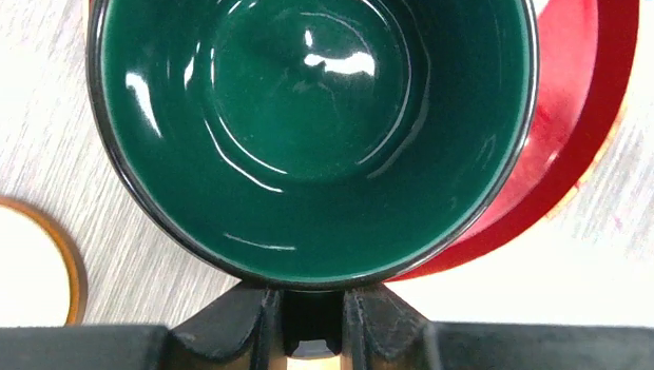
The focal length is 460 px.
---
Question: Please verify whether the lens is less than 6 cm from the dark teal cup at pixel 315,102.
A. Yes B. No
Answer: B. No

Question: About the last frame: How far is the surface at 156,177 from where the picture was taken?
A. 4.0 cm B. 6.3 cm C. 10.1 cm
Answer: C. 10.1 cm

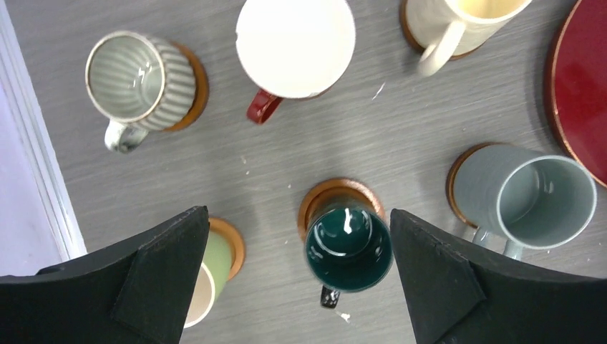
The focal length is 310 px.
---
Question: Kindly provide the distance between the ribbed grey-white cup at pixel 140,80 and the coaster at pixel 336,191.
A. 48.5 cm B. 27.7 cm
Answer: B. 27.7 cm

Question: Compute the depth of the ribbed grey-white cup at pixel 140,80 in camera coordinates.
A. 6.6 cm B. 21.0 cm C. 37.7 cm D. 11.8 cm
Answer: C. 37.7 cm

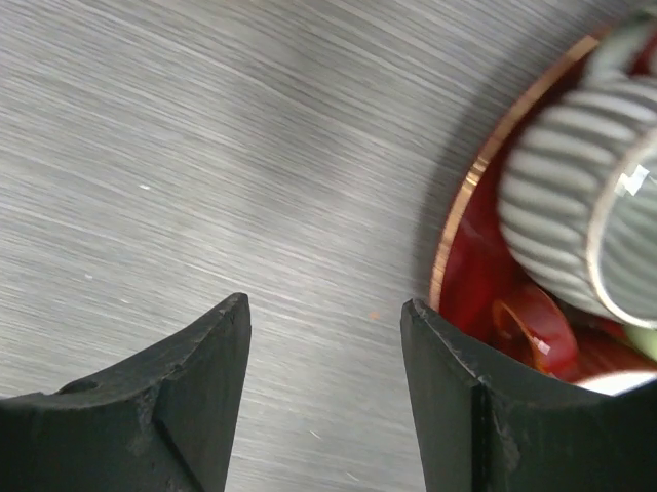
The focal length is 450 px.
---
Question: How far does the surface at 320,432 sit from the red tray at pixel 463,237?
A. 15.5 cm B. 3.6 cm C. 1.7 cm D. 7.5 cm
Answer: A. 15.5 cm

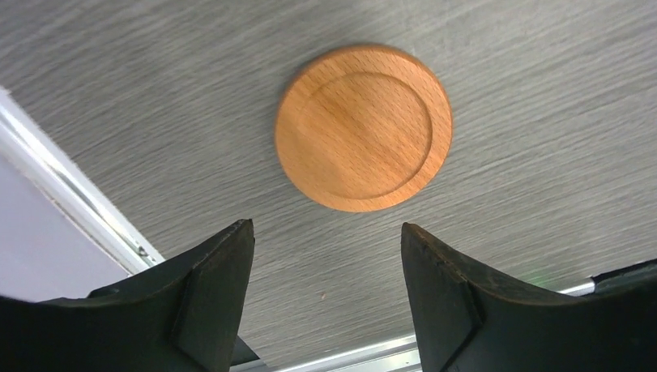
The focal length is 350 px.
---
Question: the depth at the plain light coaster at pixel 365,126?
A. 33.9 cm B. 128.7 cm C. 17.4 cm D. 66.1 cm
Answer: C. 17.4 cm

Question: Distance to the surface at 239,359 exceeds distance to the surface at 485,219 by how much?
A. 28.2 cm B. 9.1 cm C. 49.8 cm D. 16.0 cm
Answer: B. 9.1 cm

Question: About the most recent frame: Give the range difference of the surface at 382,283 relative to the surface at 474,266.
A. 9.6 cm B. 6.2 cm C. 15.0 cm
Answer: C. 15.0 cm

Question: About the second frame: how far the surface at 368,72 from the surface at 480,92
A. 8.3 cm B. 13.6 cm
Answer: B. 13.6 cm

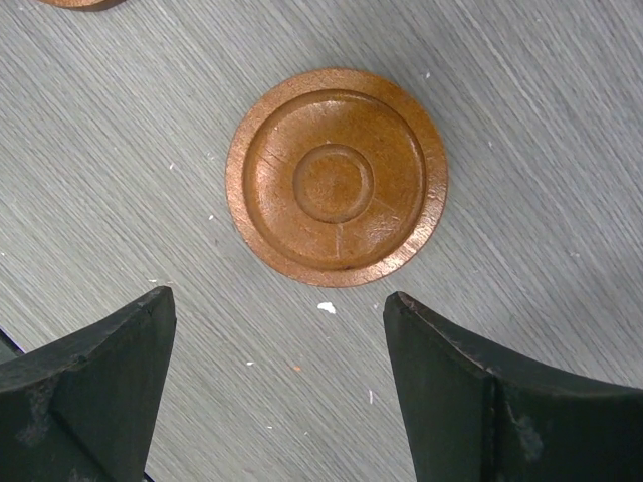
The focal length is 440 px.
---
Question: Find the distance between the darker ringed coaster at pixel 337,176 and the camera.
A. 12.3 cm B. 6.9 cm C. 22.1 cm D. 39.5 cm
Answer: C. 22.1 cm

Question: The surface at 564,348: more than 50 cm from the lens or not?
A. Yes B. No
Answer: B. No

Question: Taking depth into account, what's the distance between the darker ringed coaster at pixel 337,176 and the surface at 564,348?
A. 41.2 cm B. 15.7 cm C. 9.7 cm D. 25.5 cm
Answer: B. 15.7 cm

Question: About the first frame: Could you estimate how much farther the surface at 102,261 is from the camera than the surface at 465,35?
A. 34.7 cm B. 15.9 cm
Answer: B. 15.9 cm

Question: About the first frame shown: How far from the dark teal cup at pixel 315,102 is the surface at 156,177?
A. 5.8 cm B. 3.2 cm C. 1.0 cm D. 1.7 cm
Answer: A. 5.8 cm

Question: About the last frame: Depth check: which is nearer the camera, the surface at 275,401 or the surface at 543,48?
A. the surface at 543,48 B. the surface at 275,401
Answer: A. the surface at 543,48

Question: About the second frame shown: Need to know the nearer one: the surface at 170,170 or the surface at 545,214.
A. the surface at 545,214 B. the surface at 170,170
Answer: A. the surface at 545,214

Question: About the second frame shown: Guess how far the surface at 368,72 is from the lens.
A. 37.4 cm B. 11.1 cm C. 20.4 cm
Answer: A. 37.4 cm

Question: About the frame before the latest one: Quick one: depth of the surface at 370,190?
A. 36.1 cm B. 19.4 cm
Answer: B. 19.4 cm

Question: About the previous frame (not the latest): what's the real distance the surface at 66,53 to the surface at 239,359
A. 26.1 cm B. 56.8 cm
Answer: A. 26.1 cm

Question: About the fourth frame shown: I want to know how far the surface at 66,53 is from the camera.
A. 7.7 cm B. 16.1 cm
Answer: B. 16.1 cm

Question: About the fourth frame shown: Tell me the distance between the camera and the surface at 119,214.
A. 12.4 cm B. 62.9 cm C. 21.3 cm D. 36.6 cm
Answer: C. 21.3 cm

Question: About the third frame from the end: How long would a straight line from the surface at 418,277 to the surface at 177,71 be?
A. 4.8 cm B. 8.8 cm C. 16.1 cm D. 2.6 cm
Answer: C. 16.1 cm

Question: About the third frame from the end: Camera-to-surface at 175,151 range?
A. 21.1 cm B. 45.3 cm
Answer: A. 21.1 cm

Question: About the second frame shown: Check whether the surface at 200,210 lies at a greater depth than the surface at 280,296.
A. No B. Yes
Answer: A. No

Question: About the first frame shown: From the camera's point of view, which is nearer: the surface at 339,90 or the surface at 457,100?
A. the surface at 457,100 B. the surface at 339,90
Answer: A. the surface at 457,100

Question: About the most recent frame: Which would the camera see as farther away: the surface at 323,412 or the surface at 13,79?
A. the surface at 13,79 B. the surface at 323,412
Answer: B. the surface at 323,412

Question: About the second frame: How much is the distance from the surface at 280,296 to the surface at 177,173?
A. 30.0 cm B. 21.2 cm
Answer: B. 21.2 cm

